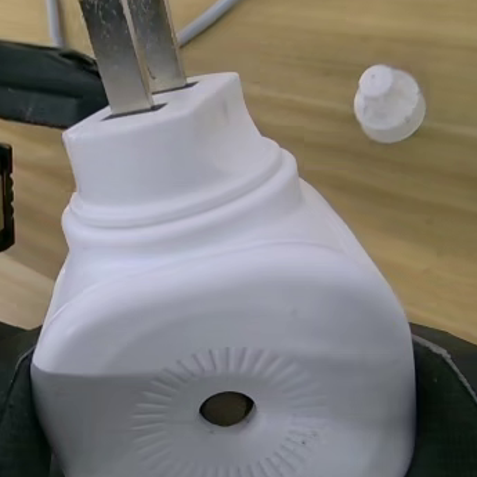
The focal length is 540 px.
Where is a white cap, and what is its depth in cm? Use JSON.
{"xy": [389, 103], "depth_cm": 21.9}
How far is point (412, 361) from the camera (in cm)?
8.0
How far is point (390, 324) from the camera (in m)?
0.073
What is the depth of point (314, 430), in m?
0.082
